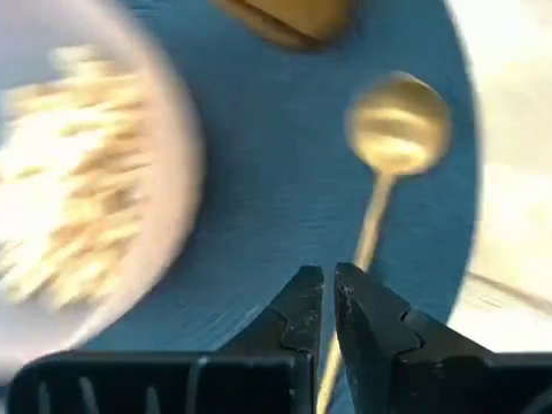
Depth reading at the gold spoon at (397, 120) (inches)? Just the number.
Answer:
5.9
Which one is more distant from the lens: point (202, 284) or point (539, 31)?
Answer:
point (202, 284)
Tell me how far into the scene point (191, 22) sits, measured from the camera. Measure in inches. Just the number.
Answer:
7.4
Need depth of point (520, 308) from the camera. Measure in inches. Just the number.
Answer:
5.5
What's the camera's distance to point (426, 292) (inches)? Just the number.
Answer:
5.8
